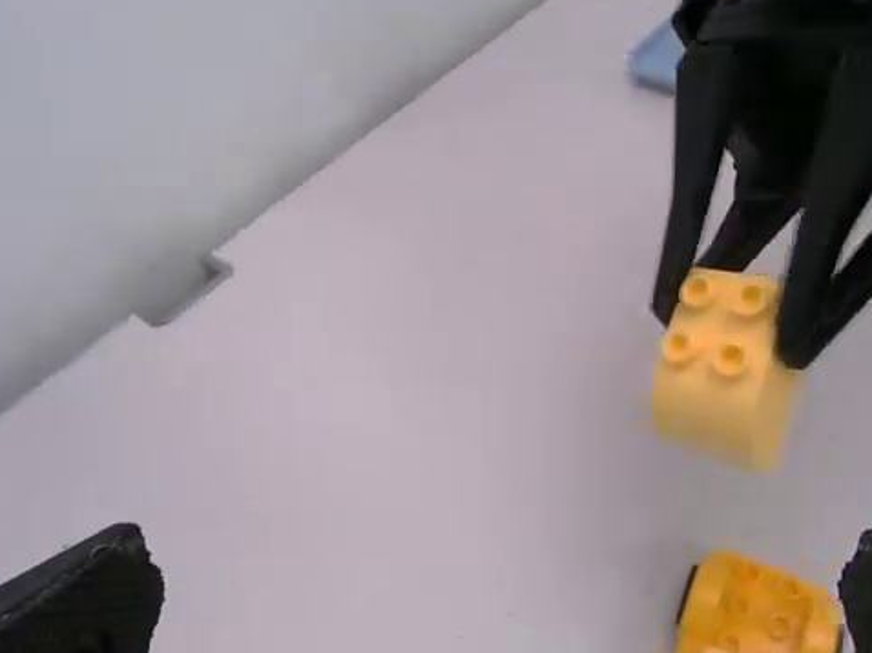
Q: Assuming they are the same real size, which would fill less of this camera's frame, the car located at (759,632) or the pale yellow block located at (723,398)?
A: The car.
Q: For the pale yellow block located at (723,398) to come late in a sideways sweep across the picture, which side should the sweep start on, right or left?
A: Left.
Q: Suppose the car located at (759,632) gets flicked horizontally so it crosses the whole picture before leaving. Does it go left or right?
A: Left.
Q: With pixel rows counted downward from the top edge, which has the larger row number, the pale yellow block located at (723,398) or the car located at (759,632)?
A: The car.
